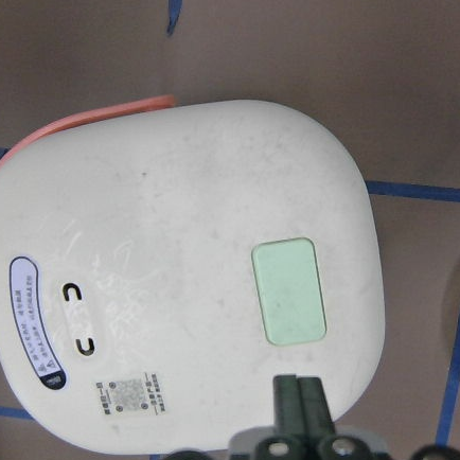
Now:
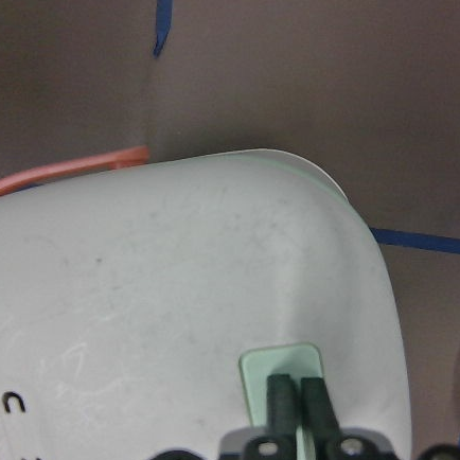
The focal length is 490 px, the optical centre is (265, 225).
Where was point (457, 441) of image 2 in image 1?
[447, 372]
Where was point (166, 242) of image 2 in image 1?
[193, 157]
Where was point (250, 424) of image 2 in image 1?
[259, 303]
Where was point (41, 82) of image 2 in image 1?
[68, 59]
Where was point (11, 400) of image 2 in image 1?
[70, 290]
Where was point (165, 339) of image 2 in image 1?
[194, 235]
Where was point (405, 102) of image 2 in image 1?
[390, 65]
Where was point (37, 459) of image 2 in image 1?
[89, 339]
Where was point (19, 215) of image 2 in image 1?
[75, 143]
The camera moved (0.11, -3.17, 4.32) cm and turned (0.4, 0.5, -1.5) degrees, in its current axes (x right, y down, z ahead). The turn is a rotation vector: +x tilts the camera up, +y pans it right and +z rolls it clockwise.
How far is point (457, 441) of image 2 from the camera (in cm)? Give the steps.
In image 1: (447, 372)
Lens distortion: small
Without the rotation = (447, 372) rotated by (-0.4, -0.5, 1.5) degrees = (439, 380)
Shift in y = 380 - 441 = -61 px
Pixels from centre = 380 - 225 = 155 px
Depth = (focal length * move down - pixels from centre * move ahead) / shift = (490 * (-3.17) - 155 * 4.32) / (-61) = (-1553.3 - 669.6) / (-61) = -2222.9 / (-61) = 36.4 cm
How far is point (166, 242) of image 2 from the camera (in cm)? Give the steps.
In image 1: (193, 157)
Lens distortion: small
Without the rotation = (193, 157) rotated by (-0.4, -0.5, 1.5) degrees = (190, 158)
Shift in y = 158 - 242 = -84 px
Pixels from centre = 158 - 225 = -67 px
Depth = (focal length * move down - pixels from centre * move ahead) / shift = (490 * (-3.17) - (-67) * 4.32) / (-84) = (-1553.3 - (-289.44)) / (-84) = -1263.86 / (-84) = 15.0 cm
